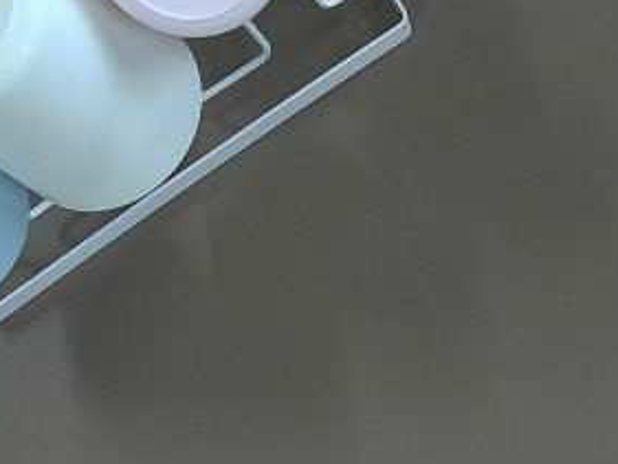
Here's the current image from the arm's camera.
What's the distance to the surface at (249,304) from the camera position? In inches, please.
17.3 inches.
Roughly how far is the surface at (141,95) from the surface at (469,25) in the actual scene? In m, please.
0.165 meters.
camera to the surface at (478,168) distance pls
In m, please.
0.428 meters.
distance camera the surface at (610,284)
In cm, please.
40.6 centimeters.
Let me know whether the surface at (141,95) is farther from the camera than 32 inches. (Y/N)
N.
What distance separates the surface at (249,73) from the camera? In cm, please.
45.8 centimeters.
